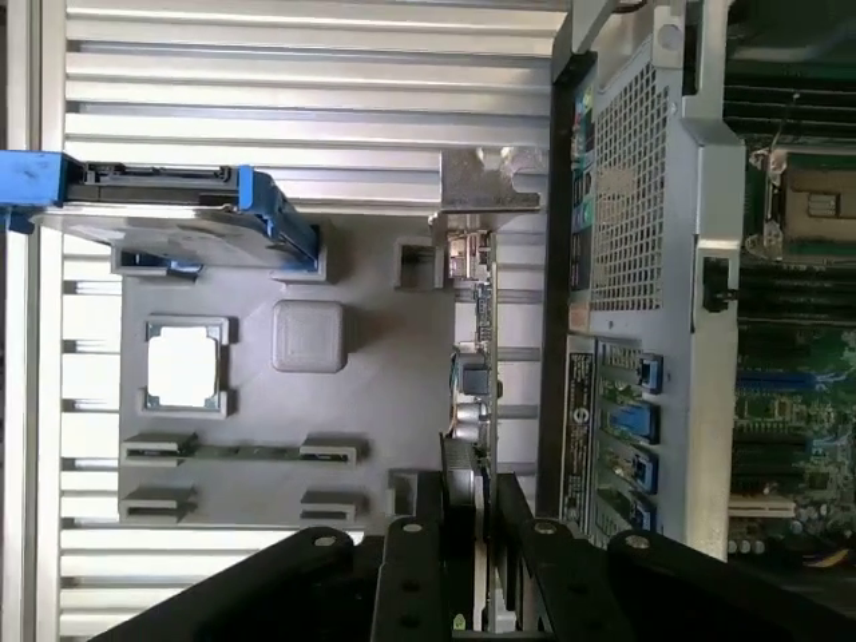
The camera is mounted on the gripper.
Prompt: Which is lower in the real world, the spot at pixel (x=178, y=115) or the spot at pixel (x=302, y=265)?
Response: The spot at pixel (x=178, y=115)

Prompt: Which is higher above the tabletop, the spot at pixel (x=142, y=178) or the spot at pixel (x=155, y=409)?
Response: The spot at pixel (x=142, y=178)

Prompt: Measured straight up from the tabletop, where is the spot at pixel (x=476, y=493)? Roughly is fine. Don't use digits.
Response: Two hundred eleven millimetres

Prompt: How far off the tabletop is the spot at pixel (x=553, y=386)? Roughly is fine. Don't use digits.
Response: Zero millimetres

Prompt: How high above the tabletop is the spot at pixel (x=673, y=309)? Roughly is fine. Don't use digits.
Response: One hundred forty millimetres

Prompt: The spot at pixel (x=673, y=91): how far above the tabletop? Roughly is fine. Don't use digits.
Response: One hundred thirty-five millimetres

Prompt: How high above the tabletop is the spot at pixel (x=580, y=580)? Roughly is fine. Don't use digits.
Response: Two hundred fifty-eight millimetres

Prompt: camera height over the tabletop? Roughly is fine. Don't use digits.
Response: Three hundred forty-four millimetres

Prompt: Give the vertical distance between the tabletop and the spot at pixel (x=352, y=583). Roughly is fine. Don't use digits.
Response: Two hundred fifty millimetres

